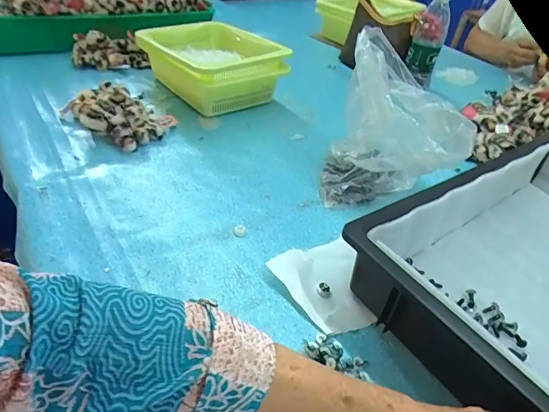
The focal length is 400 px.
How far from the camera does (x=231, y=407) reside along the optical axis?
8.51 inches

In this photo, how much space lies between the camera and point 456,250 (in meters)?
0.514

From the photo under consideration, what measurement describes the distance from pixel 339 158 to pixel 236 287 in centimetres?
27.9

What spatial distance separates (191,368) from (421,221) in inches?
13.13

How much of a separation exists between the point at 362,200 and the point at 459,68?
0.628 meters

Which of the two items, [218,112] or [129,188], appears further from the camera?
[218,112]

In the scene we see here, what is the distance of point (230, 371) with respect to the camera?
212 millimetres

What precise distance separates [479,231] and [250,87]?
0.440 metres

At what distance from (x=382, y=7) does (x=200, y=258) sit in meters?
0.897

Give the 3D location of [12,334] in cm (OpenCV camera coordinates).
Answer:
(-11.8, 5.8, 18.1)

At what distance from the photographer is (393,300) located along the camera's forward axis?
385 mm

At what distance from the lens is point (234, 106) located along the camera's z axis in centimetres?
72.5

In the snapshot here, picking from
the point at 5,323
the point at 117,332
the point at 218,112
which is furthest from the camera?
the point at 218,112

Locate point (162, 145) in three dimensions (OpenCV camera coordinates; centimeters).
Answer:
(-17.8, -9.6, 64.4)

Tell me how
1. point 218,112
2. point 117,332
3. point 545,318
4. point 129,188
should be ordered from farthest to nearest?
point 218,112, point 129,188, point 545,318, point 117,332

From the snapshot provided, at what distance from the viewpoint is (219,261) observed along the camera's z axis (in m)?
0.479

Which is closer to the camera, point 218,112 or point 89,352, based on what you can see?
point 89,352

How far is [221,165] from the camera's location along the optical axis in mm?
625

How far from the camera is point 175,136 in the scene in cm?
67.0

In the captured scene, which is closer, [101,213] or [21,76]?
[101,213]

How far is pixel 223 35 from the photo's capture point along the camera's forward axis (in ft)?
2.971

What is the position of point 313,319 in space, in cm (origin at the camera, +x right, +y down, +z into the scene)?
(4.1, 12.0, 42.5)

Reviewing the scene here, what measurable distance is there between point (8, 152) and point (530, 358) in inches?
26.57
